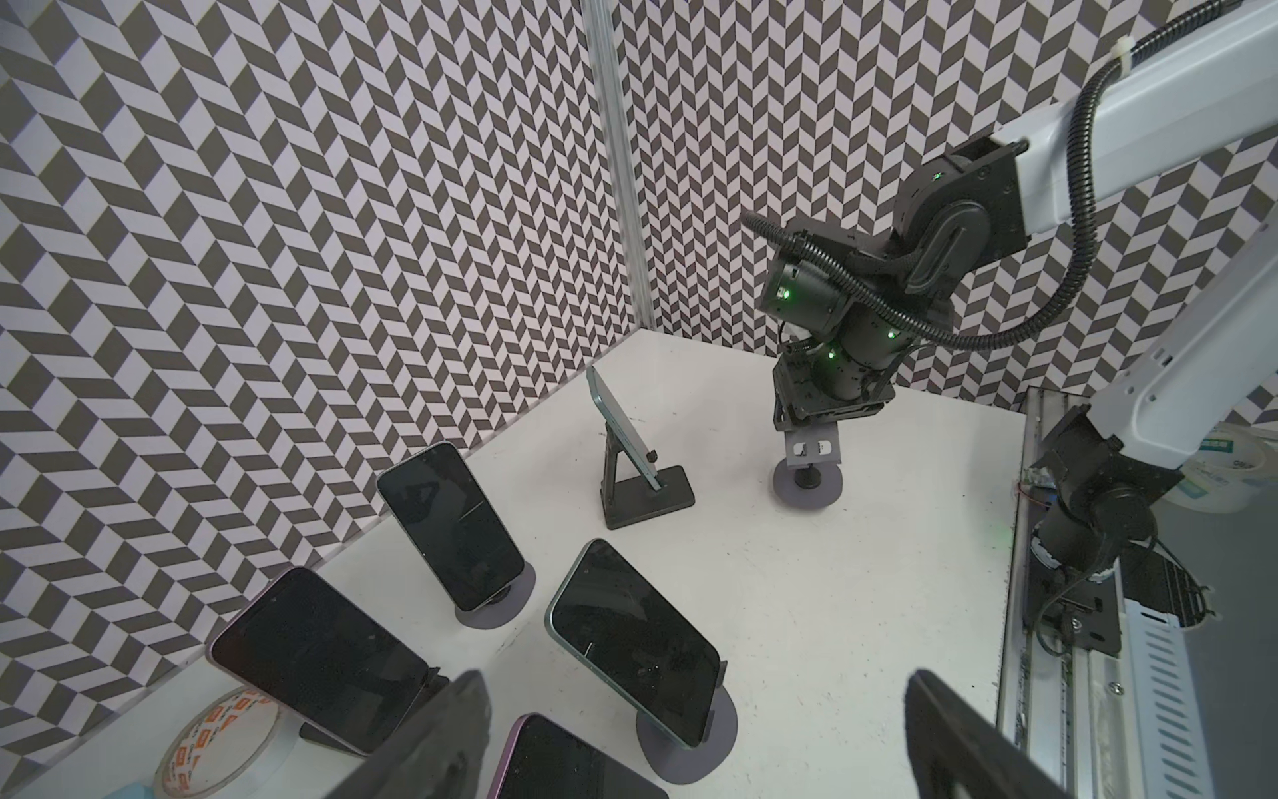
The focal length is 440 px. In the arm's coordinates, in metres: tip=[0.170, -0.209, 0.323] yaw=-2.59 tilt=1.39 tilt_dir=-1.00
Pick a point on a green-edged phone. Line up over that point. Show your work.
Green-edged phone: at (636, 636)
Spot straight below the gripper: below the picture
Error right in the picture ≈ -0.055 m
Error up in the picture ≈ 0.127 m
Picture right, in the arm's axes = (cos(yaw), sin(yaw)) = (cos(-2.59), sin(-2.59)) = (-0.852, -0.524)
Picture up, in the arm's axes = (-sin(yaw), cos(yaw)) = (0.524, -0.852)
Move = error right × picture right + error up × picture up = -0.055 × (-0.852, -0.524) + 0.127 × (0.524, -0.852) = (0.113, -0.079) m
Target = tip + move = (0.170, -0.209) + (0.113, -0.079) = (0.283, -0.288) m
Length of the move = √(0.113² + (-0.079)²) = 0.138 m
Already lined up (within 0.02 m)? 0.138 ≥ 0.02, so no
